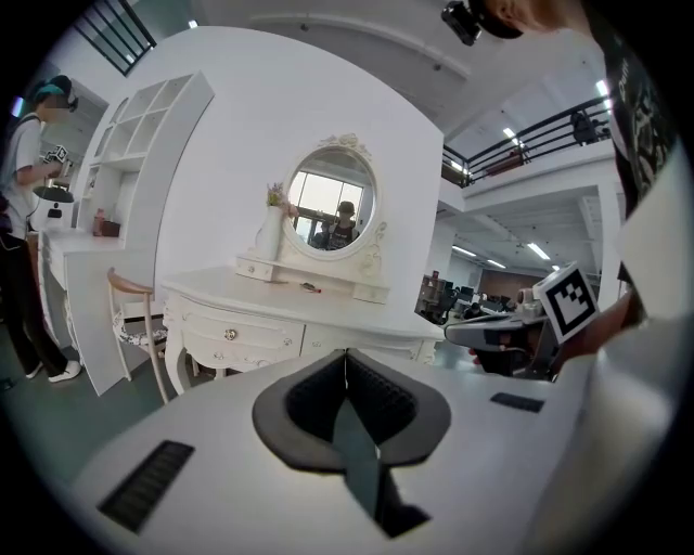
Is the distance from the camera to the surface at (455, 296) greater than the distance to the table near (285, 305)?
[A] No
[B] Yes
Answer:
[B]
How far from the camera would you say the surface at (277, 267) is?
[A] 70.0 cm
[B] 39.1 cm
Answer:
[A]
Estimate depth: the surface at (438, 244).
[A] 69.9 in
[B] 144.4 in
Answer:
[B]
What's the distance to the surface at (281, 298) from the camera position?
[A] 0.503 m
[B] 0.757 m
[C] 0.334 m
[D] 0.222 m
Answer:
[A]
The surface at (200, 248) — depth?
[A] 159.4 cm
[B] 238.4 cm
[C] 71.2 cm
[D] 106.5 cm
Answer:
[C]
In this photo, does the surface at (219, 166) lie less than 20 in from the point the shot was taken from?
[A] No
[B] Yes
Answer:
[A]
